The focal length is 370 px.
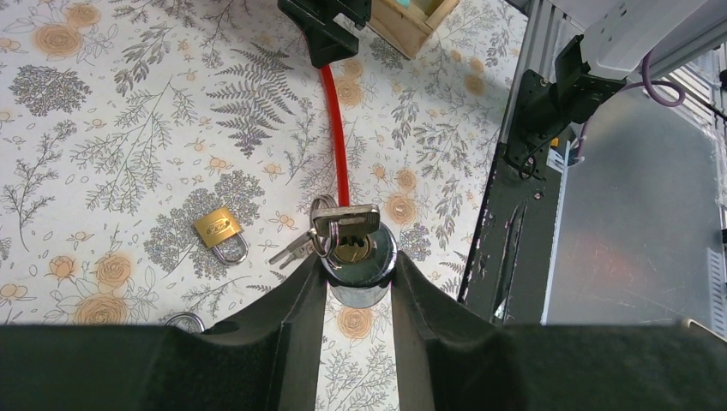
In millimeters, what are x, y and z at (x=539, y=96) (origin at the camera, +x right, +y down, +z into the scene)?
(262, -170, 551)

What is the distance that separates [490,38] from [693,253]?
0.523 meters

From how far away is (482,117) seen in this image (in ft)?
1.848

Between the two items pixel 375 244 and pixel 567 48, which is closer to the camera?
pixel 375 244

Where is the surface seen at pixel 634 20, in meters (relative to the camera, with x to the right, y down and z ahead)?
(0.285, -0.201, 0.386)

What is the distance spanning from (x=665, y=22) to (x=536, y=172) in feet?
0.771

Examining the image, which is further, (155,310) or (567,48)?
(567,48)

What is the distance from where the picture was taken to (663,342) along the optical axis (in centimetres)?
3.4

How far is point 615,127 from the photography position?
2.225 ft

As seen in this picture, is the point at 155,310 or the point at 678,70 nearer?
the point at 155,310

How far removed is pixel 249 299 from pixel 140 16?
345mm

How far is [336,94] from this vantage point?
0.481m

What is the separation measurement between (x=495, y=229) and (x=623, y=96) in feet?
1.530

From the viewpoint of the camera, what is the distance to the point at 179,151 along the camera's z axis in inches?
15.27

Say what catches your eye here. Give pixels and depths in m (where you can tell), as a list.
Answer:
- silver key [347, 219]: 0.118 m
- red cable [336, 137]

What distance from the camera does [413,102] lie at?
524 mm

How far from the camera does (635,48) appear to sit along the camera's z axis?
407mm

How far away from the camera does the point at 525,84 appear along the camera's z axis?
0.615m
